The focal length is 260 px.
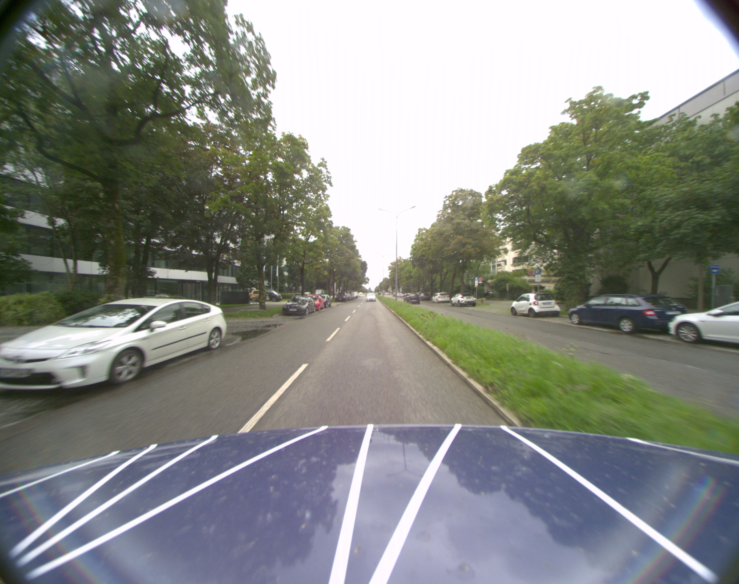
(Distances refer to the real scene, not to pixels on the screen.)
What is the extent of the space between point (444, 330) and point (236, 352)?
6452mm

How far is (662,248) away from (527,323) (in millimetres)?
5919

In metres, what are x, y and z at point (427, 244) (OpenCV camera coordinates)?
(8.50, -7.46, 38.74)

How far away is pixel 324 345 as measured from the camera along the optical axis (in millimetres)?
8404

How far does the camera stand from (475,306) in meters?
27.8

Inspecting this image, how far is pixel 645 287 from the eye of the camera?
72.0ft

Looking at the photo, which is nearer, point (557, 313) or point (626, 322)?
point (626, 322)

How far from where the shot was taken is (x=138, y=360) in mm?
5051

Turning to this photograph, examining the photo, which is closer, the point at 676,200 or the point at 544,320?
the point at 676,200

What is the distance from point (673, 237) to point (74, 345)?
1759cm

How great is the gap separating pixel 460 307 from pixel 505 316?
9316 mm

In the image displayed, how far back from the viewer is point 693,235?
910 cm

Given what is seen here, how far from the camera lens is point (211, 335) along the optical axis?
7.40 m

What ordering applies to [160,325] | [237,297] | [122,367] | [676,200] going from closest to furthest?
1. [122,367]
2. [160,325]
3. [676,200]
4. [237,297]

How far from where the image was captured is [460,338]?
20.8 ft

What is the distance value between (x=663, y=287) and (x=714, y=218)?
16.3 meters

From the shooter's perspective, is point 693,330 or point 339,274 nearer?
point 693,330

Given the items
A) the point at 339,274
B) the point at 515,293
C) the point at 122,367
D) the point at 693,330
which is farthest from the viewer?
the point at 339,274

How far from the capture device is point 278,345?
8613 millimetres

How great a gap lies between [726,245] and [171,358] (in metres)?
18.3

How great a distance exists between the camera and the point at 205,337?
706 centimetres

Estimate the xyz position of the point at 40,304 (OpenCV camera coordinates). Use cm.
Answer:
(-1439, 41, 1130)

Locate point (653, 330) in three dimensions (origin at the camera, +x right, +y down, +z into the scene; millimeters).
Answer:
(10049, 1262, 9246)
